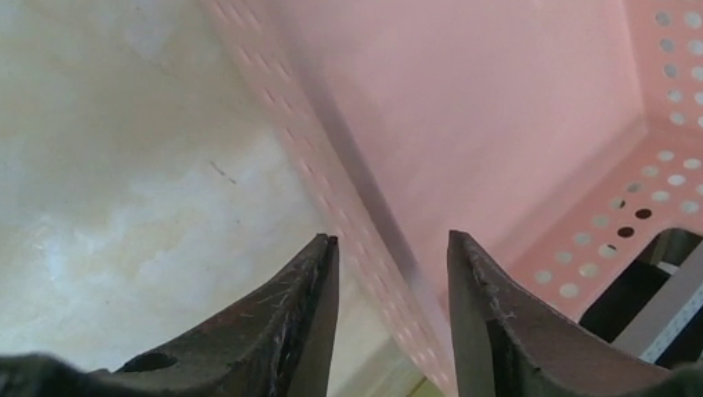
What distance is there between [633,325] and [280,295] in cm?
19.8

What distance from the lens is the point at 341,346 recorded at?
0.27 m

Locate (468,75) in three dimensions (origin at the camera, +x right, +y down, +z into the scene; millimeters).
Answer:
(52, -54, 258)

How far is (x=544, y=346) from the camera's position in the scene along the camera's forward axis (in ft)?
0.26

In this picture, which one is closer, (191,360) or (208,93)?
(191,360)

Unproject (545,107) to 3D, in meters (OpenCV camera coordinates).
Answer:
(0.097, -0.045, 0.287)

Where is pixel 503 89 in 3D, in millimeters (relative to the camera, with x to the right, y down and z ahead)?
(70, -51, 270)

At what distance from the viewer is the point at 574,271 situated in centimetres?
28.4

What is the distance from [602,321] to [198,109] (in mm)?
204

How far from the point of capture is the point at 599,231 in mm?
295

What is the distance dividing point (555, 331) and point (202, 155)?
0.501 feet

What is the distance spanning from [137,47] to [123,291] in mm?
81

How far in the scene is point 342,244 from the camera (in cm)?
24.6

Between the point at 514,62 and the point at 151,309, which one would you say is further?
the point at 514,62

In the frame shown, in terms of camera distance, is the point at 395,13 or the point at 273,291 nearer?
the point at 273,291

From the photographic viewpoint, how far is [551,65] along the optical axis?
11.08 inches

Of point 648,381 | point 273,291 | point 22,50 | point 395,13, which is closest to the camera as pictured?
point 648,381

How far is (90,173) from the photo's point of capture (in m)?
0.20

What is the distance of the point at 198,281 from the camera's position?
22.4 cm

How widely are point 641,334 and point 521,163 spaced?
0.313ft

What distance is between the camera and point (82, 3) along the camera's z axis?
17.9 centimetres

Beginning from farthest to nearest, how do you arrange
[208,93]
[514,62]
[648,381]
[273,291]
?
1. [514,62]
2. [208,93]
3. [273,291]
4. [648,381]

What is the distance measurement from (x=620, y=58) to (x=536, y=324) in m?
0.27
